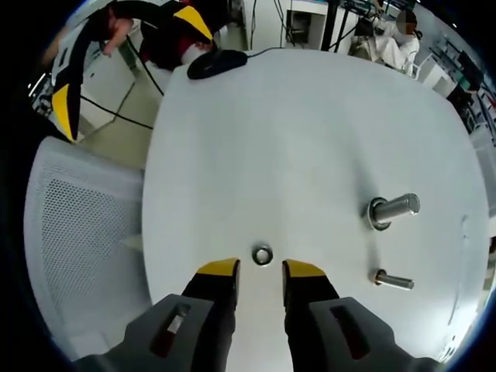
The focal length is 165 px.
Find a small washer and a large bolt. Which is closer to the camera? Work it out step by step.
Small washer: pixel (263, 254), depth ≈ 14.2 cm
Large bolt: pixel (392, 210), depth ≈ 10.2 cm
Compare the depths: 10.2 < 14.2
Closer: large bolt
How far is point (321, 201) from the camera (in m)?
0.153
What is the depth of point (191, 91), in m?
0.217
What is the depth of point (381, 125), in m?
0.178
